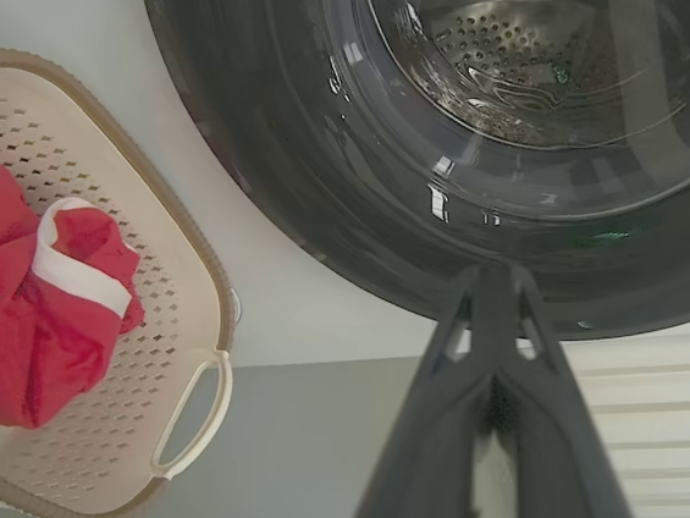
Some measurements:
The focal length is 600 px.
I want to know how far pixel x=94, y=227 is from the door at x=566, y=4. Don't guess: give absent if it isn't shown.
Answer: 35.8 cm
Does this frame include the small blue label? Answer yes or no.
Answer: no
